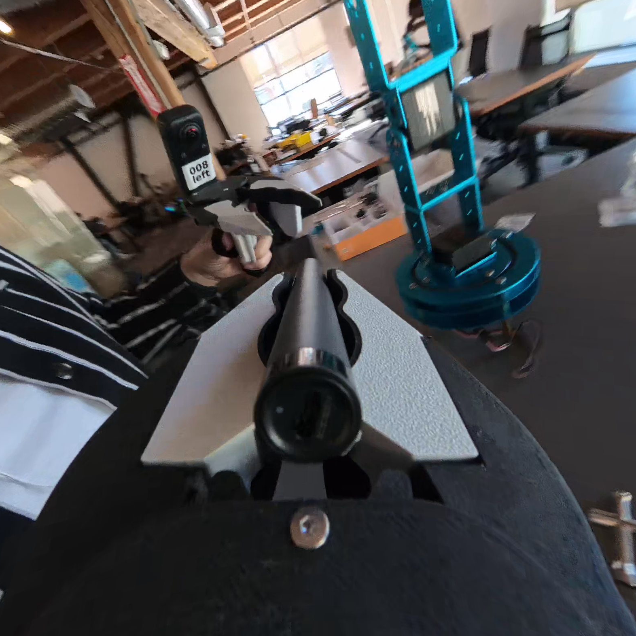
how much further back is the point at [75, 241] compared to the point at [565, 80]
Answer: About 100.7cm
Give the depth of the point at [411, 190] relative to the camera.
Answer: About 25.0cm
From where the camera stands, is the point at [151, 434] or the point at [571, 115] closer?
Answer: The point at [151, 434]
